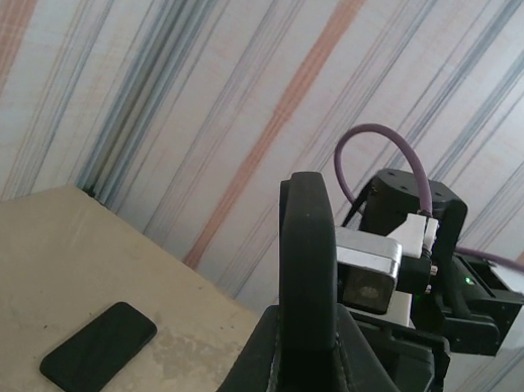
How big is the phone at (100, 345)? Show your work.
Physical size ≈ 14.5 cm
Opposite edges: (59, 386), (136, 310)
Apparent size = √((136 - 59)² + (386 - 310)²) = 108 px
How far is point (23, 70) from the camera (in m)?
0.52
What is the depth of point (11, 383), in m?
0.42
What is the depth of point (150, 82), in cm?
75.7
